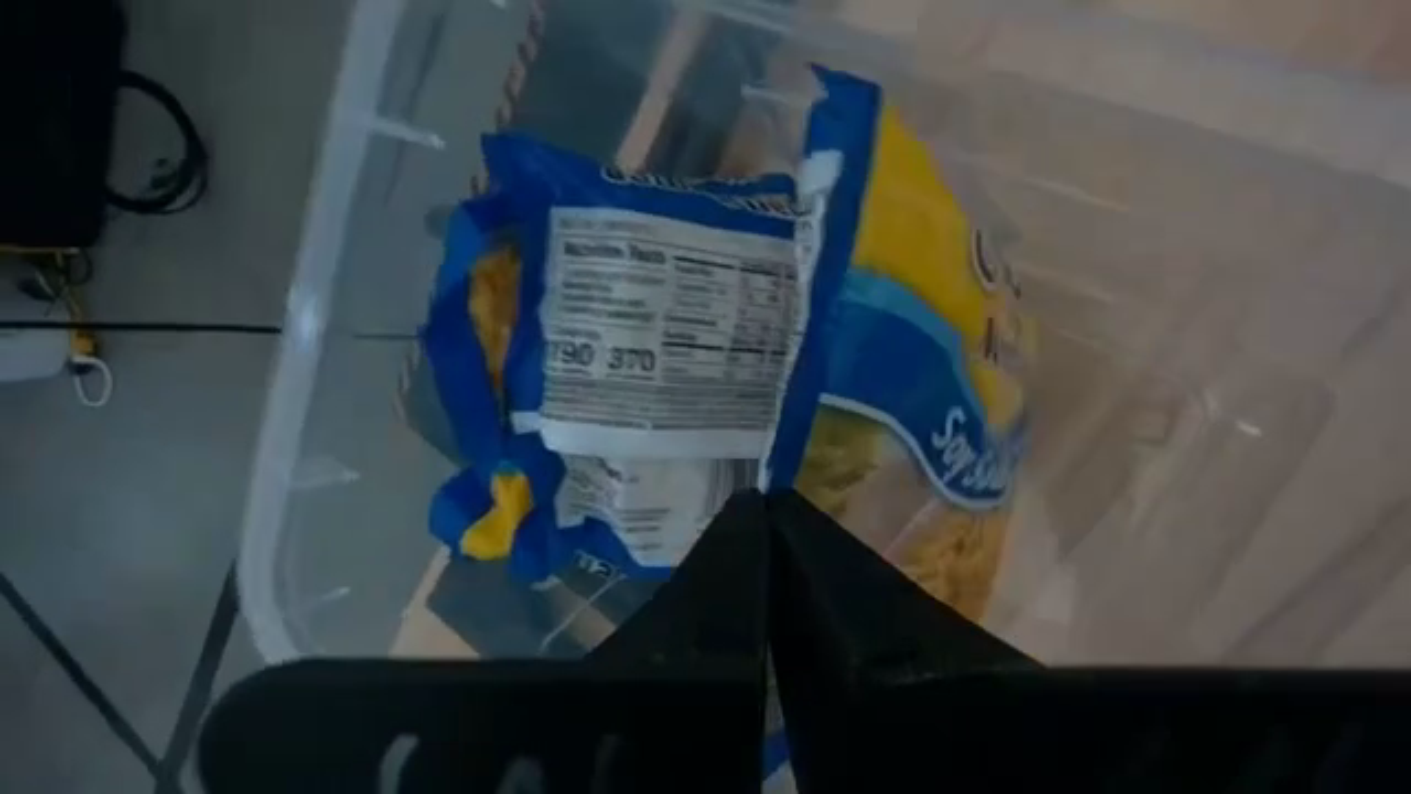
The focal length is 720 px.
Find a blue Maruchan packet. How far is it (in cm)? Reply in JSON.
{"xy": [629, 261], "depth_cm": 17.5}
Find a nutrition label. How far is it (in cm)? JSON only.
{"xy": [669, 323], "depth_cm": 17.8}
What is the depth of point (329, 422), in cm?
17.3
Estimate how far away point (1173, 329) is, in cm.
21.9
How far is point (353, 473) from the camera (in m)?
0.18
